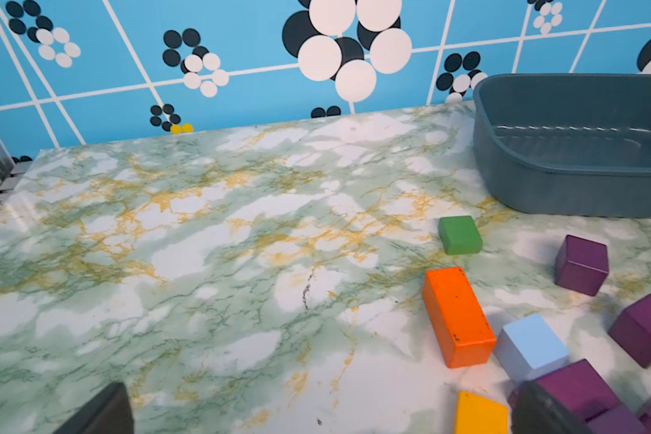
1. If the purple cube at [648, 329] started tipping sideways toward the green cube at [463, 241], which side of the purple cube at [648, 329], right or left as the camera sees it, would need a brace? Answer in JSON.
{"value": "left"}
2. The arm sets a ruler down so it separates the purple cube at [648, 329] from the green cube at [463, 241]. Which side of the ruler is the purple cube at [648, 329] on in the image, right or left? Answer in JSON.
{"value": "right"}
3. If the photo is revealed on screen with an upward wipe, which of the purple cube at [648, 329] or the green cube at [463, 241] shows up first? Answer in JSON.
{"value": "the purple cube"}
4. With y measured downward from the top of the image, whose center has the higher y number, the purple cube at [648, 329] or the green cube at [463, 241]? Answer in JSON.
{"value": "the purple cube"}
